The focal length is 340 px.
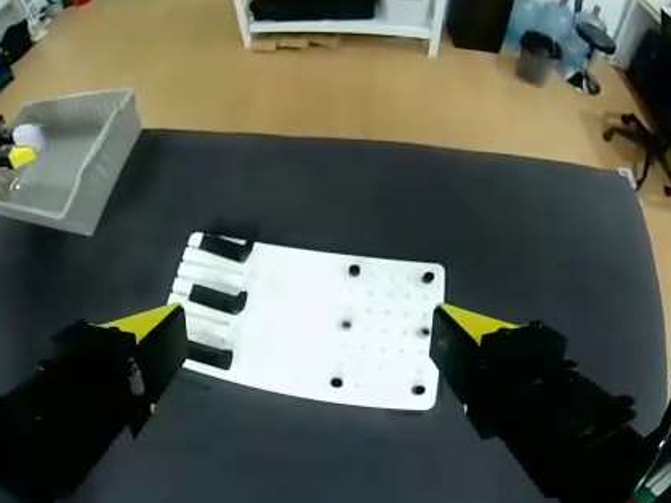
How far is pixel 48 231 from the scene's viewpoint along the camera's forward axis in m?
0.400

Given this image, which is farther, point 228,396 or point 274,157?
point 274,157

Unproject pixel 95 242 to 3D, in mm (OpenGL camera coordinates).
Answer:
(-336, -2, -392)

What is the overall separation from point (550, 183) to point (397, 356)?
0.328 metres

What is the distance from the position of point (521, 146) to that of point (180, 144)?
1.509 metres

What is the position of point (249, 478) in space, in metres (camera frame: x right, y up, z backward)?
(-0.082, -0.237, -0.282)

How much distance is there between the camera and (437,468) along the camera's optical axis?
0.282 metres

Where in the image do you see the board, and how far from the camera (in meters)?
(316,321), 0.347 meters

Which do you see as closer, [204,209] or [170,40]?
[204,209]

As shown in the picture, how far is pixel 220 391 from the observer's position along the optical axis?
1.053 ft

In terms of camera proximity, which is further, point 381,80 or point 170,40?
point 170,40

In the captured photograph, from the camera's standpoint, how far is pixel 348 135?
56.80 inches

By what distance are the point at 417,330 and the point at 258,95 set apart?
1.590 metres

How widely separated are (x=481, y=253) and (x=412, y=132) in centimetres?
120.8

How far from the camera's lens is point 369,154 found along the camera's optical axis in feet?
1.457

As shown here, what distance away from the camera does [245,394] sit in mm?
320

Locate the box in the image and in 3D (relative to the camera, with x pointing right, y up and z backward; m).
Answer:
(69, 159), at (-0.486, 0.145, -0.464)

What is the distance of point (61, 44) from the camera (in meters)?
2.137

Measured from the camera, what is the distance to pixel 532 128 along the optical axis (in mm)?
1446
